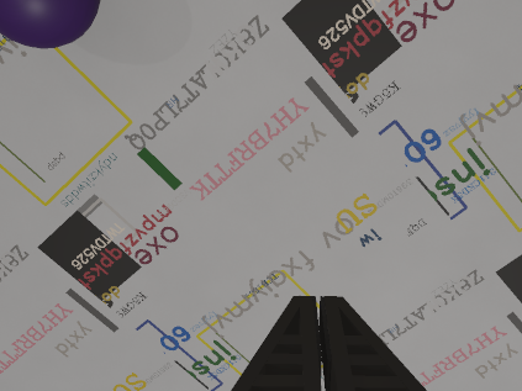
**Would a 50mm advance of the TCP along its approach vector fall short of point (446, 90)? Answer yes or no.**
yes

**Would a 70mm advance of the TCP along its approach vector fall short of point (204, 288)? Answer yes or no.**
yes

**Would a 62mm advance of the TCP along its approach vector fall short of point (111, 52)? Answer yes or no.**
yes

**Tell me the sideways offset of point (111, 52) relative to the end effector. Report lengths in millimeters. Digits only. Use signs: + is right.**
-79

